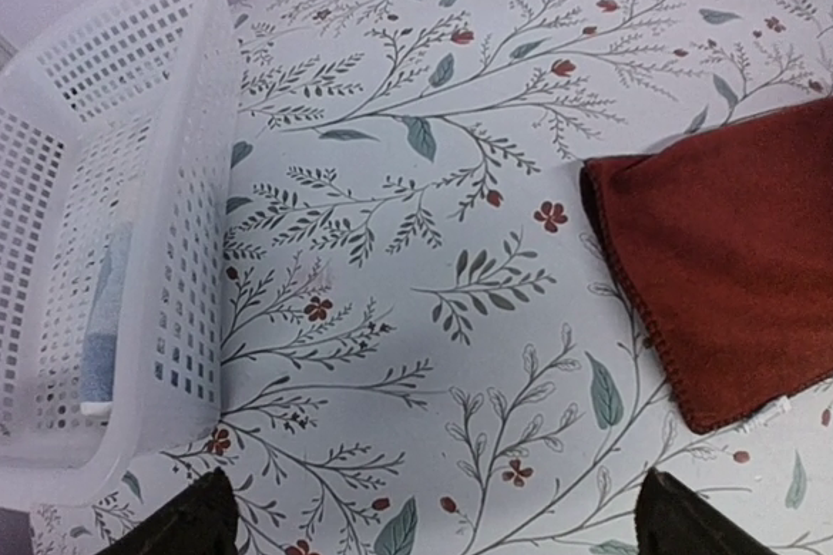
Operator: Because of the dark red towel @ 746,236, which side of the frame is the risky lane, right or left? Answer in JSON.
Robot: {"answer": "right"}
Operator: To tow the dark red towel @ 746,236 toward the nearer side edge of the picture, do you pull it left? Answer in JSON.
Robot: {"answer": "no"}
